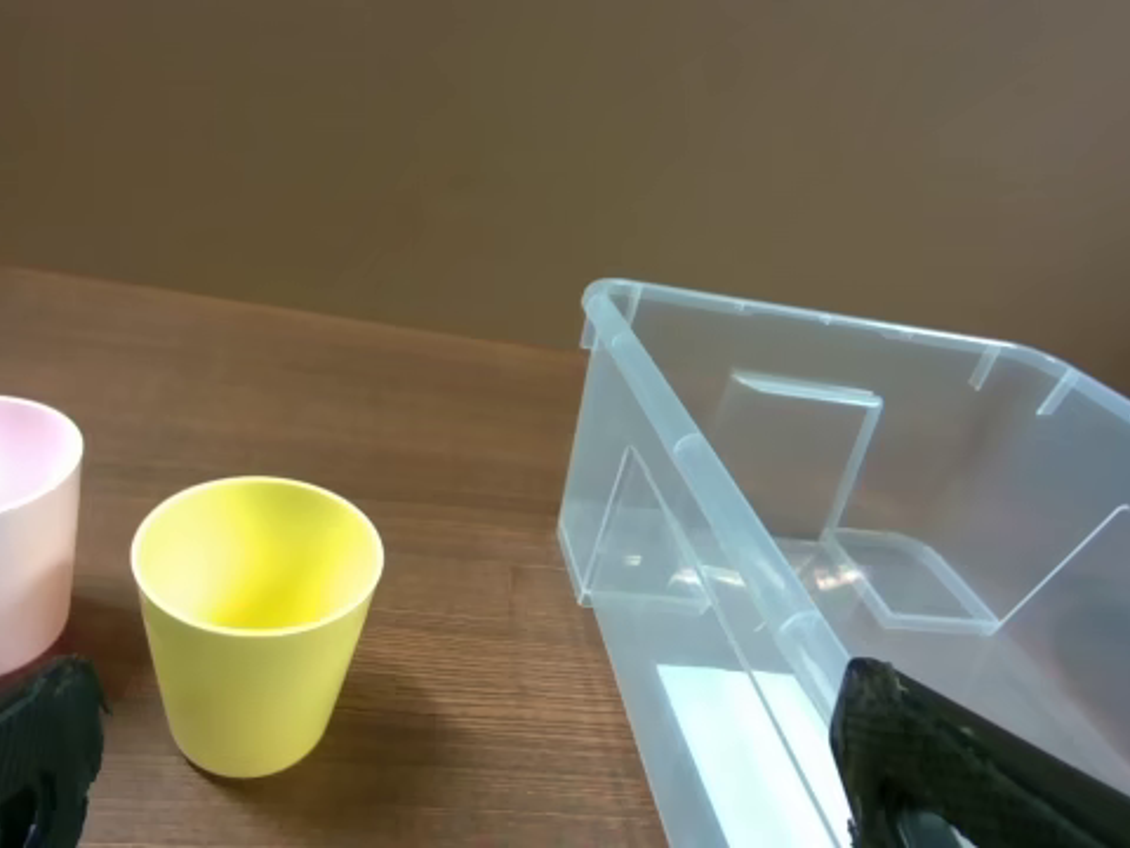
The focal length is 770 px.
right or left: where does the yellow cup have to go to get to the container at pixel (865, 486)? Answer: right
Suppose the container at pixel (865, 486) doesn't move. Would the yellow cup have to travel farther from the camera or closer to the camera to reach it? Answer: farther
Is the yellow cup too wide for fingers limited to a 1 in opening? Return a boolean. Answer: true
